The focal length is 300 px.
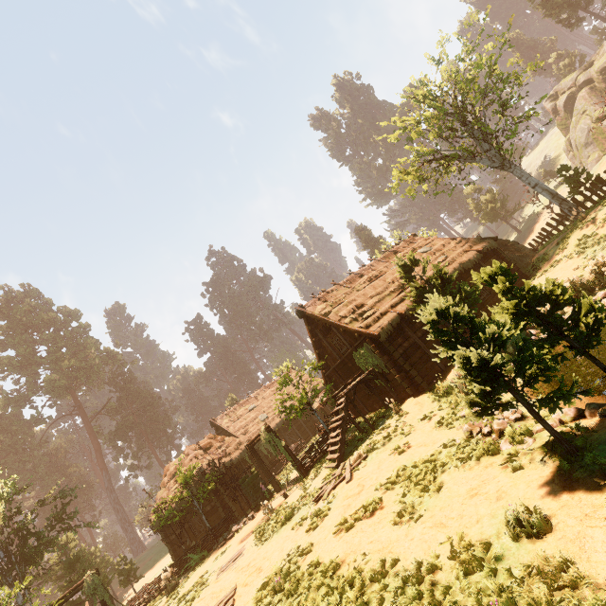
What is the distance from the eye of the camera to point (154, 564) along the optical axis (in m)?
37.6

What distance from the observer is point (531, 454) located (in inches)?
245

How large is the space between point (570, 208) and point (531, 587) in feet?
81.1

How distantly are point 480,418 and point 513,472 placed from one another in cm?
184

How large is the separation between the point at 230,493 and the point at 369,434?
539 inches

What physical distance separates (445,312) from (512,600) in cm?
420

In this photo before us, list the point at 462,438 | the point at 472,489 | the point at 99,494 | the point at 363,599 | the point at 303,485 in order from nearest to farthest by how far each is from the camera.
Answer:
the point at 363,599, the point at 472,489, the point at 462,438, the point at 303,485, the point at 99,494

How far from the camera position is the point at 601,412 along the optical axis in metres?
5.99

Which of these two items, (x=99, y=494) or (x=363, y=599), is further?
(x=99, y=494)

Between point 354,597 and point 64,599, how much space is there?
20.0 metres

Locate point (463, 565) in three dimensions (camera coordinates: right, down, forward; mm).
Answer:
(2495, 4085, 4711)

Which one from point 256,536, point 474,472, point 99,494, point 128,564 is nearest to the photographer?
point 474,472

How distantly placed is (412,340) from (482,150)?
16604 mm

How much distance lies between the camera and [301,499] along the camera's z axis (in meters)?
13.2

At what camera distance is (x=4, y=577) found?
2050cm

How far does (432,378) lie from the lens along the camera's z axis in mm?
14844

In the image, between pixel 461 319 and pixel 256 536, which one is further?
pixel 256 536

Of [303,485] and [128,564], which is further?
[128,564]

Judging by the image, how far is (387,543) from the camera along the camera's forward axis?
21.4 feet

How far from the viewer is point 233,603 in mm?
8977

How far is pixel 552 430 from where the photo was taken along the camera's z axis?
546cm

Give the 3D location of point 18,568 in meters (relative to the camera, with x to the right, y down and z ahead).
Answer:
(-19.53, 18.23, 20.80)

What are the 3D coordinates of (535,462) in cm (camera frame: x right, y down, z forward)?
(456, 313, 594)
